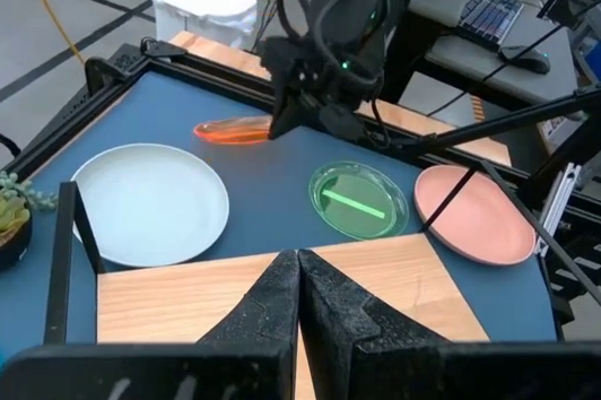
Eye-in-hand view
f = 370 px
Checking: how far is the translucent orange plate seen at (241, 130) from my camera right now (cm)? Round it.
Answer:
Around 60 cm
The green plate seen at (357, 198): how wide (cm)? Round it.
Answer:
Around 16 cm
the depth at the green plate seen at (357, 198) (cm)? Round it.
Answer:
Around 57 cm
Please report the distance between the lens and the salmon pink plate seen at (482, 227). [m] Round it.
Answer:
Around 0.58 m
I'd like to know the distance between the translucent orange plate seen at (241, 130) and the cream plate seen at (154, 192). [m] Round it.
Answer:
Around 0.19 m
